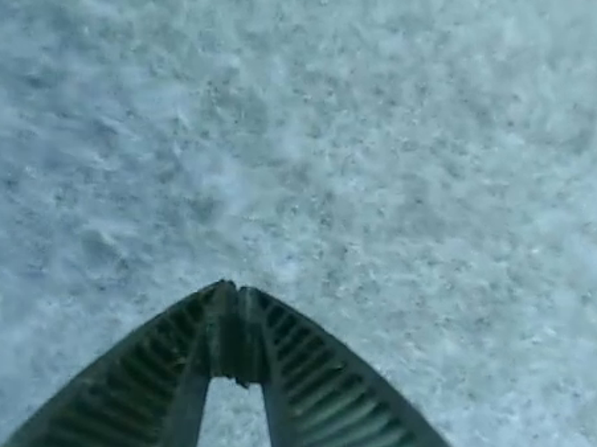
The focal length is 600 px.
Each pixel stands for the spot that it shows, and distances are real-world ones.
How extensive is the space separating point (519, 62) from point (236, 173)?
0.086 metres

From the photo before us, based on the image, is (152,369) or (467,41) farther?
(467,41)

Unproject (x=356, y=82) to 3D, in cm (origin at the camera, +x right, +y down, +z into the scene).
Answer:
(1.6, -3.8, 16.1)

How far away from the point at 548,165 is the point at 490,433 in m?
0.076

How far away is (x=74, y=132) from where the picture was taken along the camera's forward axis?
0.486 ft

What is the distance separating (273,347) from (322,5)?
0.097m

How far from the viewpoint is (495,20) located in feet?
0.551

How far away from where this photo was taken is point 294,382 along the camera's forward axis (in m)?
0.098

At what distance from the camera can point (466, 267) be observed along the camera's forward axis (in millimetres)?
168

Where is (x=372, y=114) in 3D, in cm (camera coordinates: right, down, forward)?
(2.0, -3.0, 16.2)

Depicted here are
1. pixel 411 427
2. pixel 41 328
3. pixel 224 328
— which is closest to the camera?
pixel 411 427

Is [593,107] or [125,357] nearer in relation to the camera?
[125,357]

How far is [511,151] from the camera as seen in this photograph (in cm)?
16.9

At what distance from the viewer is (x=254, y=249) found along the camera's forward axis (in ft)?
0.514

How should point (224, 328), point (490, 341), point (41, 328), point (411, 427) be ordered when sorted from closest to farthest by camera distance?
1. point (411, 427)
2. point (224, 328)
3. point (41, 328)
4. point (490, 341)

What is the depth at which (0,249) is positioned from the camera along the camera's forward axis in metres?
0.145

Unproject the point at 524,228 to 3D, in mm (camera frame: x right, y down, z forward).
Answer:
(63, 1, 171)

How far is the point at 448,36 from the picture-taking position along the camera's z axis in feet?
0.542

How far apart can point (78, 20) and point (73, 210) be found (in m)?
0.049

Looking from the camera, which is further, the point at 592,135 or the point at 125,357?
the point at 592,135

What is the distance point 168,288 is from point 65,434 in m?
0.070

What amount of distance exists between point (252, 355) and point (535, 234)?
0.097 m

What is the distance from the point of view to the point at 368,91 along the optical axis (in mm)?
162
